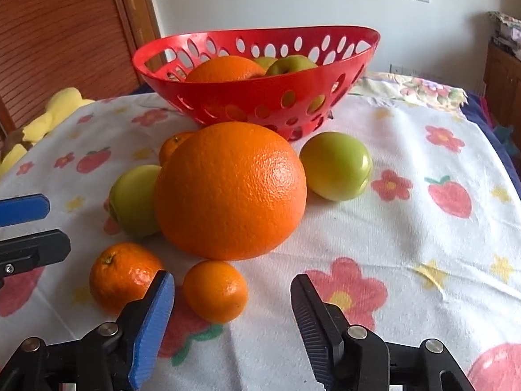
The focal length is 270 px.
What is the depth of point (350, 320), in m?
0.132
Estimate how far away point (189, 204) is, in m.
0.127
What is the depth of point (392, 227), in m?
0.170
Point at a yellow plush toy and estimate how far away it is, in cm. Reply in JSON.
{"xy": [40, 125], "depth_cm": 54.5}
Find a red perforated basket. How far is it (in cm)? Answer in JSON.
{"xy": [262, 99], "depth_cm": 17.7}
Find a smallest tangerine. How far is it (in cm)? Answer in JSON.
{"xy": [215, 290], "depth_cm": 13.2}
